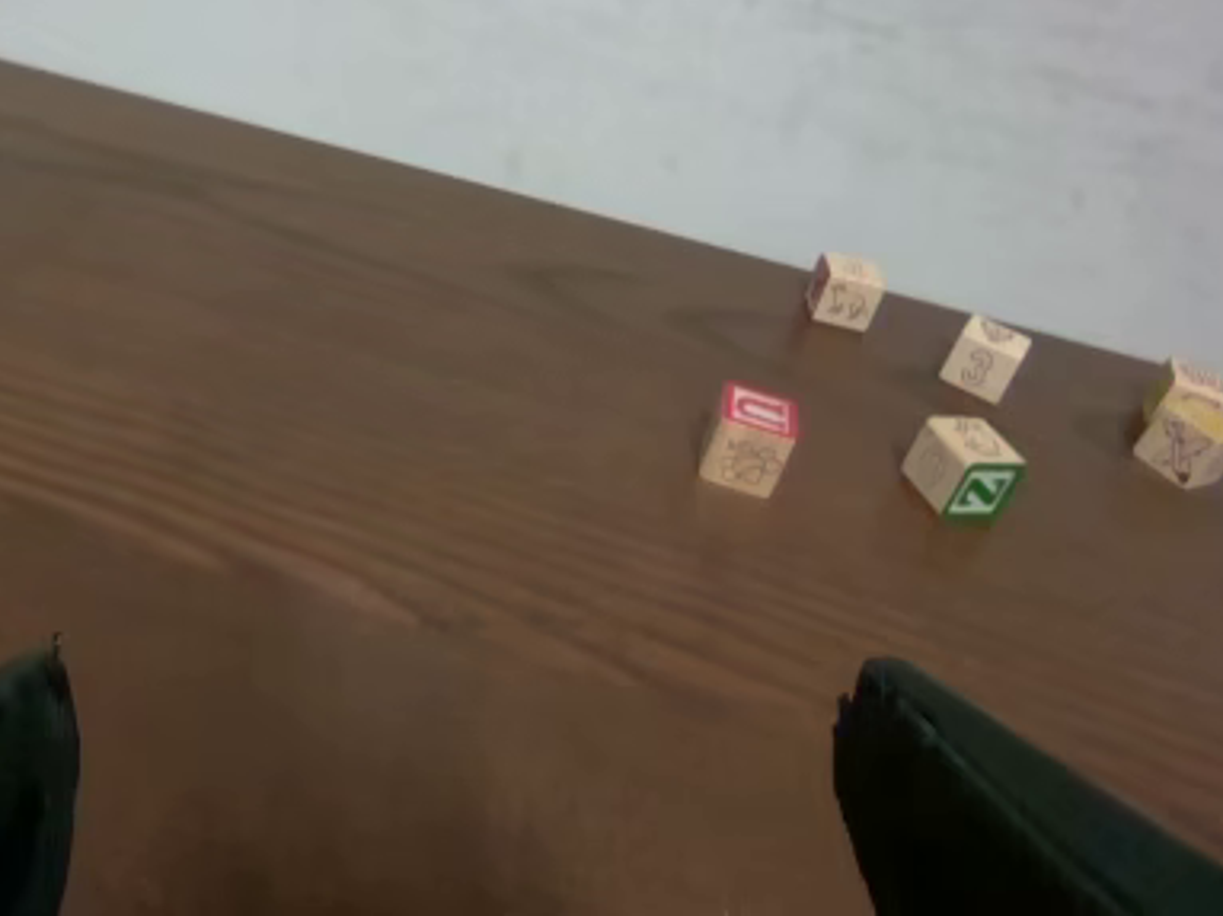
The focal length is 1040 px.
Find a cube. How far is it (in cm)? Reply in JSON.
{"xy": [969, 470], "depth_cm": 41.5}
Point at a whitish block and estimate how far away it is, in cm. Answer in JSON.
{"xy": [988, 352], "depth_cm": 51.5}
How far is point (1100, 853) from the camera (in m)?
0.060
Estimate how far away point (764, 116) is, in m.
0.570
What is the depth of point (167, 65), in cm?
62.1
